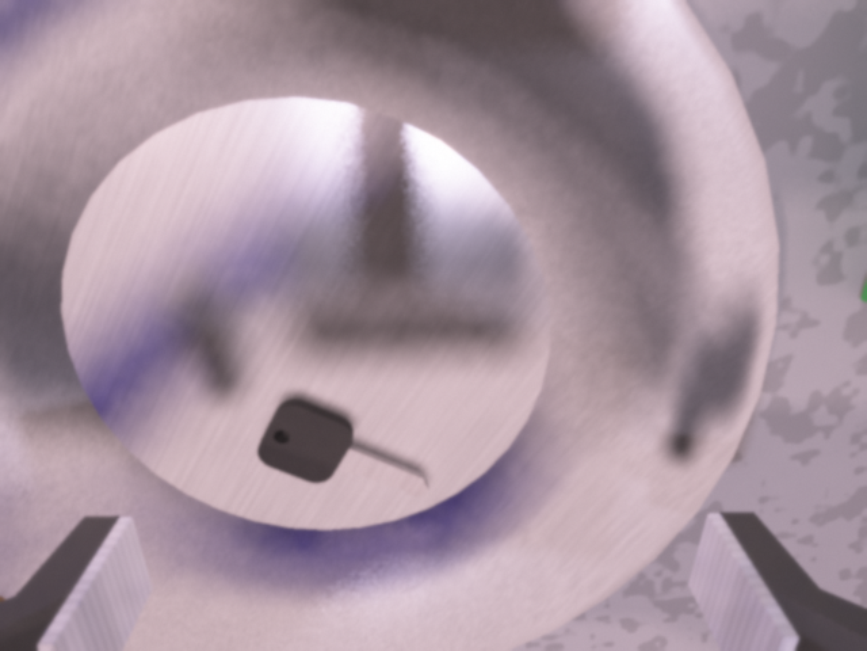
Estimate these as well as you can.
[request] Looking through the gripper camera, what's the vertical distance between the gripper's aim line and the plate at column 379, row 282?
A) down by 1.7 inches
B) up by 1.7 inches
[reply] B) up by 1.7 inches
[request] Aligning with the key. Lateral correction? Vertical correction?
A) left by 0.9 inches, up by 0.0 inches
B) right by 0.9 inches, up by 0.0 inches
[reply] A) left by 0.9 inches, up by 0.0 inches
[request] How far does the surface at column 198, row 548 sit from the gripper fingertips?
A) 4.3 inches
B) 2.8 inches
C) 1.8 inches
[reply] B) 2.8 inches
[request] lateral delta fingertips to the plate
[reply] Left by 0.3 inches
